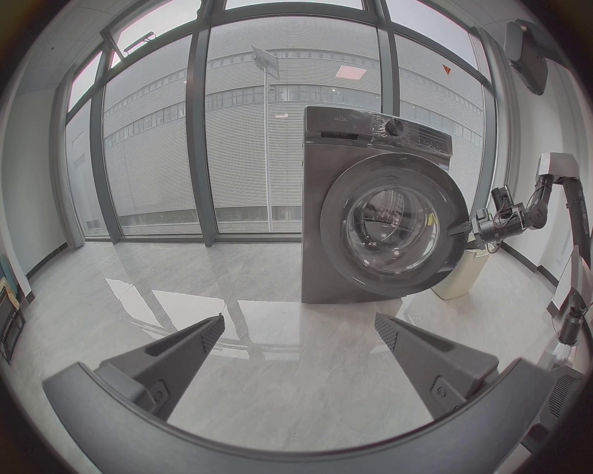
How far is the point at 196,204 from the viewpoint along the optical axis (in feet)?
3.76

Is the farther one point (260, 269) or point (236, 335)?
point (260, 269)

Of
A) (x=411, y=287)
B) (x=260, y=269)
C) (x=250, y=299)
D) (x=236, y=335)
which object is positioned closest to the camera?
(x=411, y=287)

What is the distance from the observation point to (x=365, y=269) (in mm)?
557

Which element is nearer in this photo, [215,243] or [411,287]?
[411,287]

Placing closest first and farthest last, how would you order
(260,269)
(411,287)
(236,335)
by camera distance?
(411,287) → (236,335) → (260,269)

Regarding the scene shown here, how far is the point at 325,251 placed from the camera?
62.7 centimetres

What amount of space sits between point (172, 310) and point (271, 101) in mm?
1504

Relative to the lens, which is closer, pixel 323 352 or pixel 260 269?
pixel 323 352

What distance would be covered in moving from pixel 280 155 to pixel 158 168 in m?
1.14

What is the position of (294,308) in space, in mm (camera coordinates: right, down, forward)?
(-13, 359, 757)

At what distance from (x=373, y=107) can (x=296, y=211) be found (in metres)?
1.08

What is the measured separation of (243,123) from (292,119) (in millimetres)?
376

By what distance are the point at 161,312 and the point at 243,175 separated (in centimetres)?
110.6

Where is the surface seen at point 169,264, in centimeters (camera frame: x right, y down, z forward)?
(-99.5, 22.2, 103.3)

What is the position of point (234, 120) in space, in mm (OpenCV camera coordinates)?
(-474, -890, 1011)

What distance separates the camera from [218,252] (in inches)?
47.99

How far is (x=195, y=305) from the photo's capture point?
72.9cm

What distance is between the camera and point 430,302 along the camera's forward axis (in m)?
0.72

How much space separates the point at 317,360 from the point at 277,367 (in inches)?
6.09

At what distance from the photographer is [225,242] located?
1374 mm

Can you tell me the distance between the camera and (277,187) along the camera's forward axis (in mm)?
1257

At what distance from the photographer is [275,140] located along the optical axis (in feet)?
3.60
